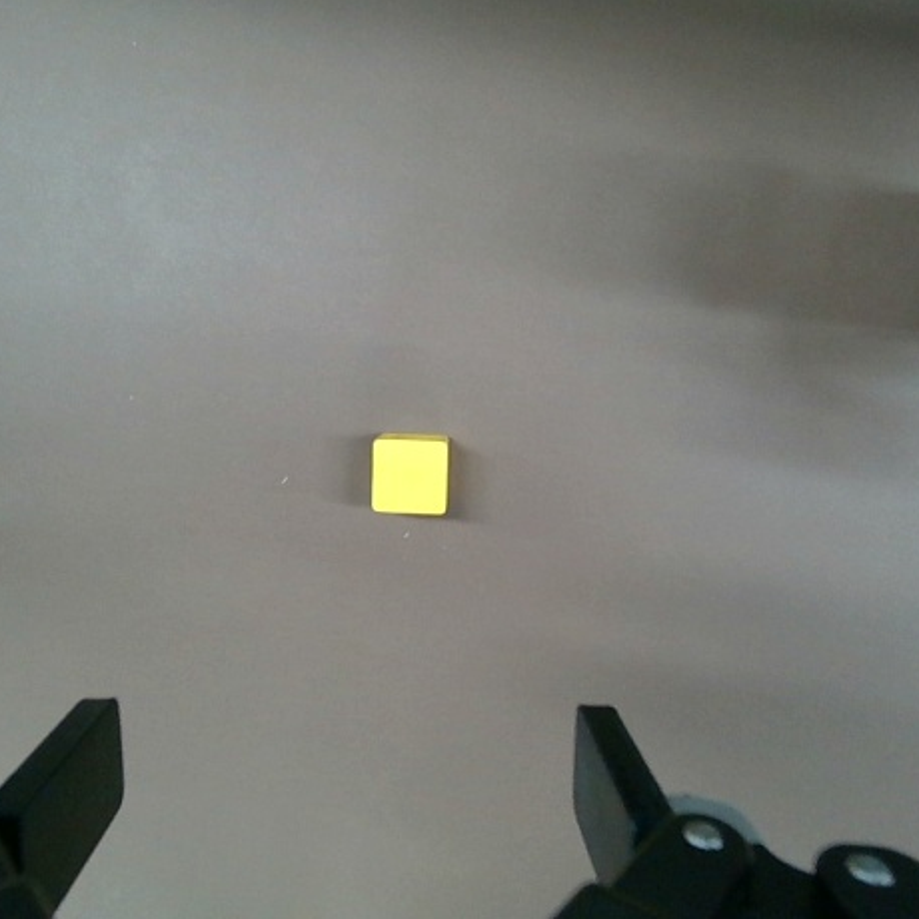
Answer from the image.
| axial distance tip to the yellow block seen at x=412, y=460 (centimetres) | 35.8 |
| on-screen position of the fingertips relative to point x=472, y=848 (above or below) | above |
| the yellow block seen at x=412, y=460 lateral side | right |
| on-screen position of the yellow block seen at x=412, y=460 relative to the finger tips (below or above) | above |
